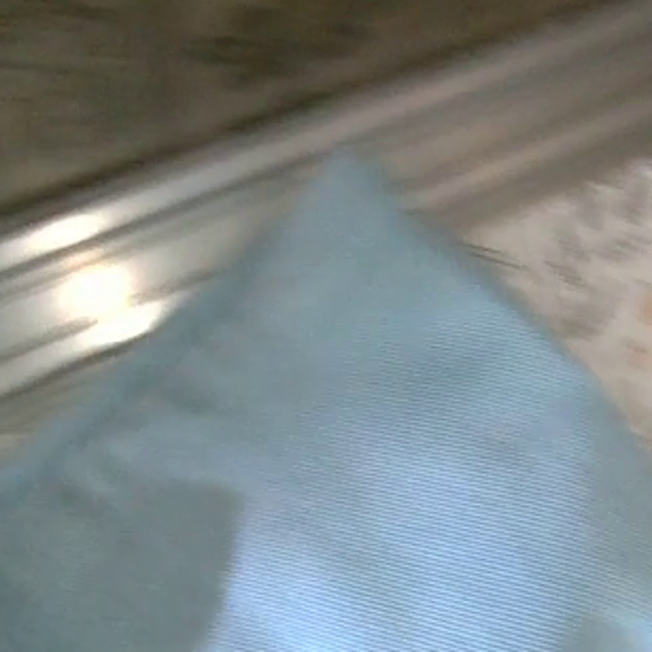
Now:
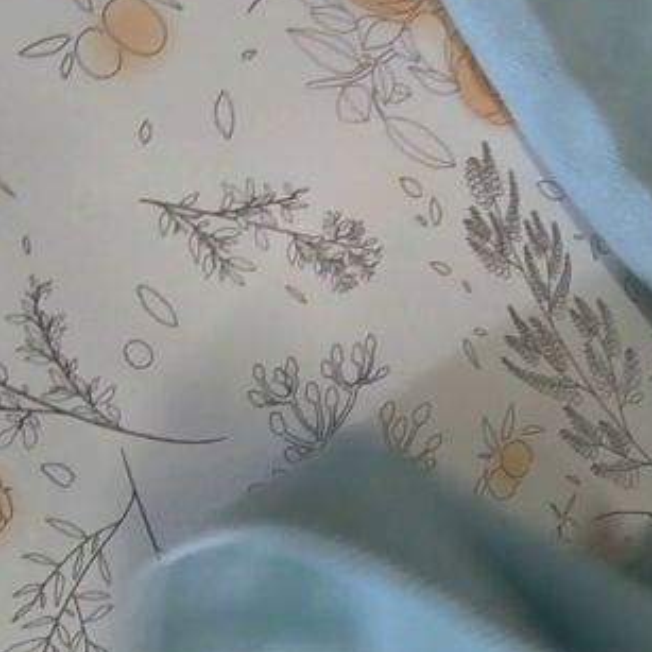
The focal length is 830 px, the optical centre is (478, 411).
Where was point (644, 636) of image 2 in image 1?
out of view
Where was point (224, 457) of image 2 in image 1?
out of view
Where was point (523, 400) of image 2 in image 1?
out of view
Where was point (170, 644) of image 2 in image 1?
out of view
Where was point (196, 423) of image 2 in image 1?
out of view
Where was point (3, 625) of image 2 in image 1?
out of view
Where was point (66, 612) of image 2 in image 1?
out of view
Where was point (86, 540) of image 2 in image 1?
out of view
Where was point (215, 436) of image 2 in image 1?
out of view
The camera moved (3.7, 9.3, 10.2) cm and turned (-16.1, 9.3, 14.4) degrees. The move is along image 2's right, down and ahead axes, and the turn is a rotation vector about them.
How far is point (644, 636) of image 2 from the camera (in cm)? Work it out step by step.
Match in image 1: out of view, so can't triangulate
Depth by eye ~ 20.3 cm
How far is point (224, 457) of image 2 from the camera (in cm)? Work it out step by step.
Match in image 1: out of view, so can't triangulate
Depth by eye ~ 19.3 cm
